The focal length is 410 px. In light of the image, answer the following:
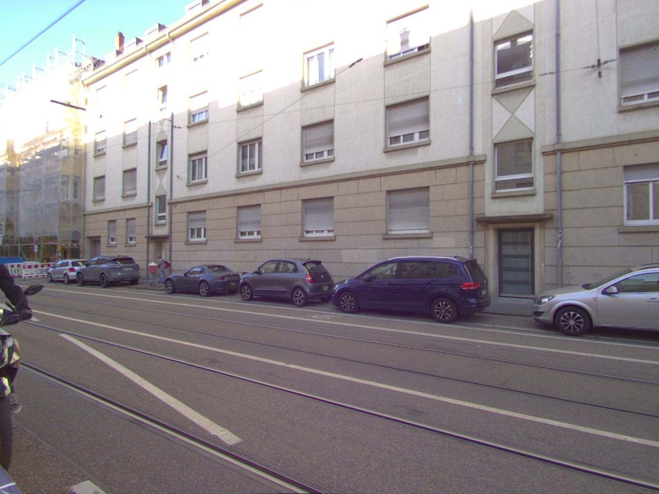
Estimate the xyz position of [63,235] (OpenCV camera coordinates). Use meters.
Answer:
(-21.34, -0.90, 31.50)

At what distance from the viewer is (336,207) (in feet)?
56.1

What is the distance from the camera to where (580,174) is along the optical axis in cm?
1243

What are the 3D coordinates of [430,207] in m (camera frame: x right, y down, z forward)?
(3.56, -1.38, 14.92)

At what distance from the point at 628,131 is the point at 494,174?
3492 millimetres

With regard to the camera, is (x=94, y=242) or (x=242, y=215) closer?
(x=242, y=215)

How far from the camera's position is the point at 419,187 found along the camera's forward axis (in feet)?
50.2

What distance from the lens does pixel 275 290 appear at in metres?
13.9

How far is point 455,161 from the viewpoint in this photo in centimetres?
1432

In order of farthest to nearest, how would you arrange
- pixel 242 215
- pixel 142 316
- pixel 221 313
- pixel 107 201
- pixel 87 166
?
1. pixel 87 166
2. pixel 107 201
3. pixel 242 215
4. pixel 221 313
5. pixel 142 316

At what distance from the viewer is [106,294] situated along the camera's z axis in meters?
17.3

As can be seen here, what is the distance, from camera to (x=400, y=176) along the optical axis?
15.5 m

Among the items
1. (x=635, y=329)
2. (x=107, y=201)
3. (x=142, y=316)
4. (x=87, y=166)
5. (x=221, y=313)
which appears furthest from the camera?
(x=87, y=166)

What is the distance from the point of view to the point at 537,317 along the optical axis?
9732 millimetres

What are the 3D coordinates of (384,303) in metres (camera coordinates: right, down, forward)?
(1.48, 1.49, 11.40)

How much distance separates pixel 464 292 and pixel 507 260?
4.48 m

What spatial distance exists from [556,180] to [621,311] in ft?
17.4

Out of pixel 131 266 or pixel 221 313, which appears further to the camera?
pixel 131 266

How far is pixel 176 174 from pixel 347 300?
15.9m

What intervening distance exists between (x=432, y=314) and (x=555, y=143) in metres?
6.32

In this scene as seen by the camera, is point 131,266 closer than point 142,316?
No

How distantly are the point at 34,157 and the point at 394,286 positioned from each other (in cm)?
3321

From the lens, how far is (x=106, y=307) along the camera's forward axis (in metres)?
12.0
